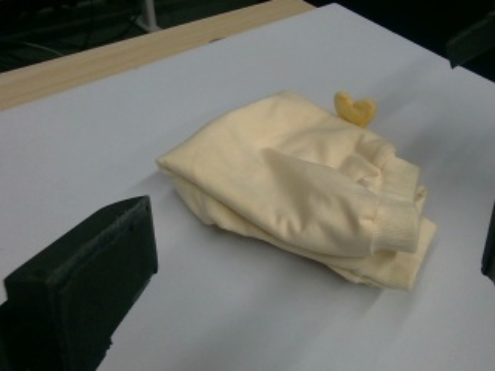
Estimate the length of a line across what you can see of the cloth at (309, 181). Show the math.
Real size ≈ 20.9 cm
Endpoints: (193, 135), (433, 230)
Size in the image = sqrt((433 - 193)^2 + (230 - 135)^2) = 258 px
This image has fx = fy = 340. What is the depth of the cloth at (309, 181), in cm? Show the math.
Distance from the camera = focal length * real size / size in the image = 340 * 20.9 / 258 = 27.5 cm
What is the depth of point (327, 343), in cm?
22.5
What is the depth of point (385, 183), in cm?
25.6
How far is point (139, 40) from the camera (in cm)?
46.1
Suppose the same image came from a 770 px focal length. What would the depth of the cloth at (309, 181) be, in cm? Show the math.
Distance from the camera = focal length * real size / size in the image = 770 * 20.9 / 258 = 62.4 cm
